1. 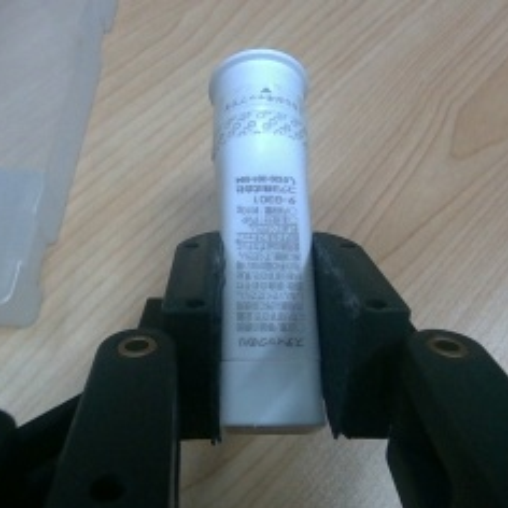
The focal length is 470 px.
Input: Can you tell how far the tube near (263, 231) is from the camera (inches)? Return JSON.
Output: {"estimate_in": 3.9}
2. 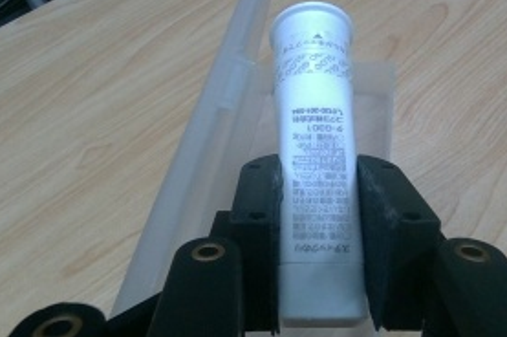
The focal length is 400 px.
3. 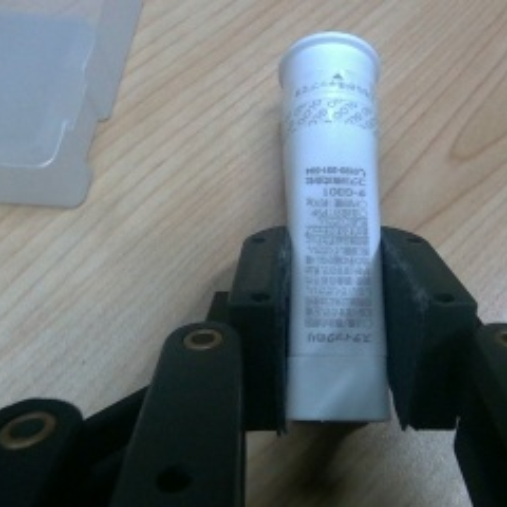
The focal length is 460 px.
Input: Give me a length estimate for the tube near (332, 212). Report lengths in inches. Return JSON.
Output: {"estimate_in": 3.1}
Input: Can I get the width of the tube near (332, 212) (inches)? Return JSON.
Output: {"estimate_in": 0.7}
